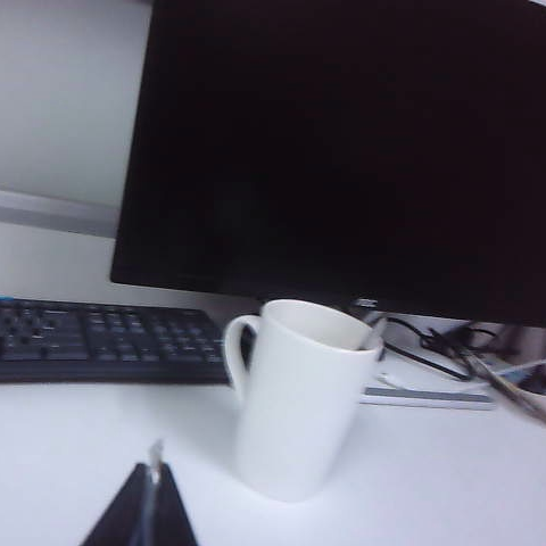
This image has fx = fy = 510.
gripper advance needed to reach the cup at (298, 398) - 7.2 in.
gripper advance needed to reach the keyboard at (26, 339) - 11.3 in.
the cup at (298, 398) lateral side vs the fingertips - Right.
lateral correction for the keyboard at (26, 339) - Left.
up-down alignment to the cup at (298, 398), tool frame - 5.8 in down.
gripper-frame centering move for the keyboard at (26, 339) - 5.6 in left and 7.1 in down.
